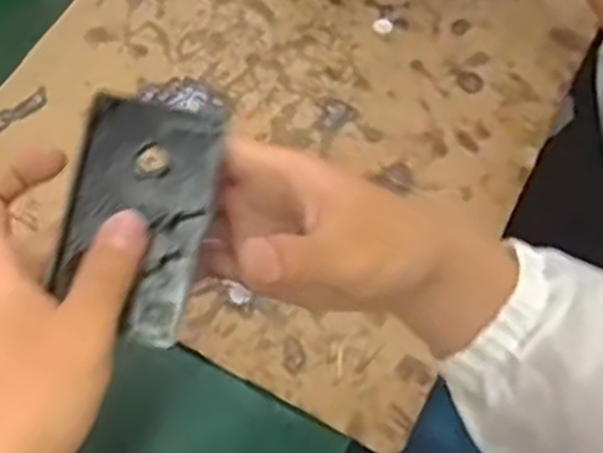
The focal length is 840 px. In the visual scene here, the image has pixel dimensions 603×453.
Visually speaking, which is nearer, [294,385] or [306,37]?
[294,385]

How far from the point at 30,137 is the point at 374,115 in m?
0.262

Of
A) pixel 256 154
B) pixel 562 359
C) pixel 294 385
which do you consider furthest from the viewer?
pixel 294 385

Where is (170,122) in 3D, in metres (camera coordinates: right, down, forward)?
(-0.059, -0.047, 0.372)

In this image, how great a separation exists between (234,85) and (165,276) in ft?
1.101

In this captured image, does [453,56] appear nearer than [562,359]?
No

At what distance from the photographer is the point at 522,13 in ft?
2.435

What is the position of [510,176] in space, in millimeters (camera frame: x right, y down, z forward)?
(146, -37, 649)

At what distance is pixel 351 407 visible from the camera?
1.739 feet

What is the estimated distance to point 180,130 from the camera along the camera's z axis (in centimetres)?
37.2

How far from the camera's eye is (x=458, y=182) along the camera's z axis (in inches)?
25.06

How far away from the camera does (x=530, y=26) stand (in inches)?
28.96

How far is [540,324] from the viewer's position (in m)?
0.430

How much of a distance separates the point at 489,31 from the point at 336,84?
0.139 metres

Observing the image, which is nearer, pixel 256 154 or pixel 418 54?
pixel 256 154

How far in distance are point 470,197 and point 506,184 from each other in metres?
0.033

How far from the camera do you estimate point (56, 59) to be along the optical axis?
0.657m

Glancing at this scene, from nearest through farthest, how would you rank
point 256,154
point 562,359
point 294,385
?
point 256,154
point 562,359
point 294,385

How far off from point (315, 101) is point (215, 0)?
0.438ft

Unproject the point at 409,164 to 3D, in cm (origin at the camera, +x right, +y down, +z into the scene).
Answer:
(7.5, -4.5, 64.0)

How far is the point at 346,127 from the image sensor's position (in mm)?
653

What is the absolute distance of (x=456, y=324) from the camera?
44.1 cm

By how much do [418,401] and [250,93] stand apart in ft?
0.865
